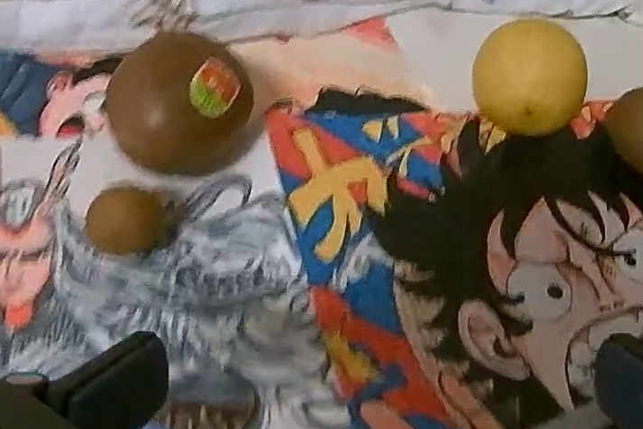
1. Ignoring how they appear in the image, which is bigger: the lemon or the small brown fruit at column 124, row 220?
lemon
2. The direction from the small brown fruit at column 124, row 220 to the sticker in the image: down or up?
up
3. The camera is staying still. Which way should the small brown fruit at column 124, row 220 move so it's centred from side to side in the photo?
right
4. in this photo, which way does the lemon have to slide to end up at the small brown fruit at column 124, row 220: right or left?
left
5. In comparison with the lemon, is the sticker positioned left or right in the photo?
left
